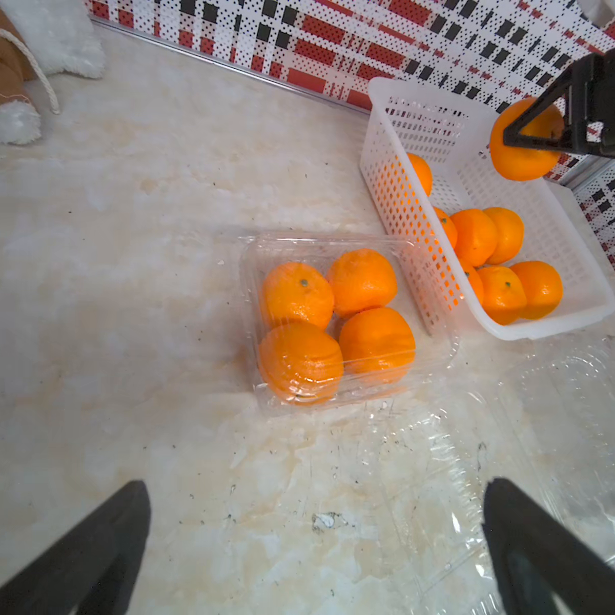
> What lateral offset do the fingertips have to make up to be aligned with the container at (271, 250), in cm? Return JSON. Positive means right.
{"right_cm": -5.0}
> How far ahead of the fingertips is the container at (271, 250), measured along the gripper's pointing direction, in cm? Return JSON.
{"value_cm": 31.3}
